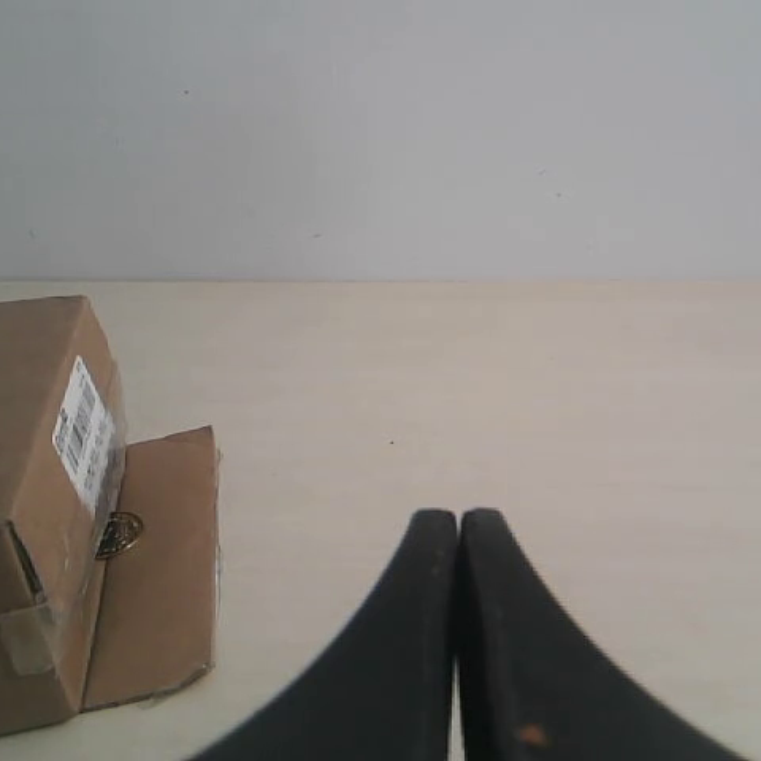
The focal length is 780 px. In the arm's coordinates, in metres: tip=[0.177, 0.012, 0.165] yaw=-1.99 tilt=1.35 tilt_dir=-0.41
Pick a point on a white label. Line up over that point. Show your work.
White label: at (84, 427)
Going straight down, the gripper lands: below the picture
Error right in the picture ≈ -0.168 m
Error up in the picture ≈ 0.200 m
Picture right, in the arm's axes = (cos(yaw), sin(yaw)) = (cos(-1.99), sin(-1.99)) = (-0.407, -0.913)
Picture up, in the arm's axes = (-sin(yaw), cos(yaw)) = (0.913, -0.407)
Move = error right × picture right + error up × picture up = -0.168 × (-0.407, -0.913) + 0.200 × (0.913, -0.407) = (0.251, 0.072) m
Target = tip + move = (0.177, 0.012) + (0.251, 0.072) = (0.428, 0.084) m
Length of the move = √(0.251² + 0.072²) = 0.261 m
Lined up to begin with (within 0.02 m)? 0.261 ≥ 0.02, so no
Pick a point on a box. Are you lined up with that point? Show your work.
Box: at (38, 455)
Going straight down, the gripper lands: below the picture
Error right in the picture ≈ -0.158 m
Error up in the picture ≈ 0.148 m
Picture right, in the arm's axes = (cos(yaw), sin(yaw)) = (cos(-1.99), sin(-1.99)) = (-0.407, -0.913)
Picture up, in the arm's axes = (-sin(yaw), cos(yaw)) = (0.913, -0.407)
Move = error right × picture right + error up × picture up = -0.158 × (-0.407, -0.913) + 0.148 × (0.913, -0.407) = (0.199, 0.084) m
Target = tip + move = (0.177, 0.012) + (0.199, 0.084) = (0.376, 0.096) m
Length of the move = √(0.199² + 0.084²) = 0.216 m
Lined up (within 0.02 m)? 0.216 ≥ 0.02, so no
